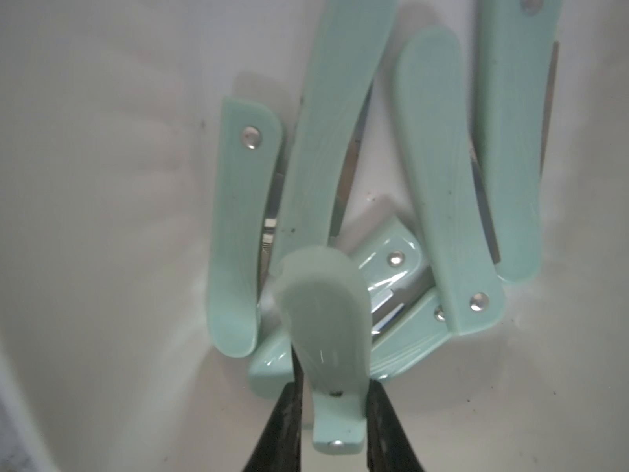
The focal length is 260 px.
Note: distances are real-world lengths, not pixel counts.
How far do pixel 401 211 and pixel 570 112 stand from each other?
63 mm

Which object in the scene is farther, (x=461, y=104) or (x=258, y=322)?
(x=258, y=322)

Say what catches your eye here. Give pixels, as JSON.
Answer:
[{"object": "mint-blue fruit knife", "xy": [326, 326]}]

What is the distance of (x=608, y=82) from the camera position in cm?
8.1

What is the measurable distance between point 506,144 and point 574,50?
0.034 m

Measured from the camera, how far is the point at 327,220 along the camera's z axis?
0.313 ft

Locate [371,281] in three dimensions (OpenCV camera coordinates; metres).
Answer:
(0.023, 0.017, 0.103)

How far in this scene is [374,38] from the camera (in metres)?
0.077

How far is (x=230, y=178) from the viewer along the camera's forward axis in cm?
9.3

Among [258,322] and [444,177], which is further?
[258,322]

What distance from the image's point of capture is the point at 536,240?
9.2 cm

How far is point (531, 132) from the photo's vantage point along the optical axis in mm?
82

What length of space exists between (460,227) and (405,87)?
48 millimetres

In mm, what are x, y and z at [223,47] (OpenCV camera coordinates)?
(-28, -55, 88)

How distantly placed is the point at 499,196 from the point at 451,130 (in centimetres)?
2.8

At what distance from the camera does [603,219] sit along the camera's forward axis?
0.090 meters

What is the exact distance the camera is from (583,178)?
0.089 metres
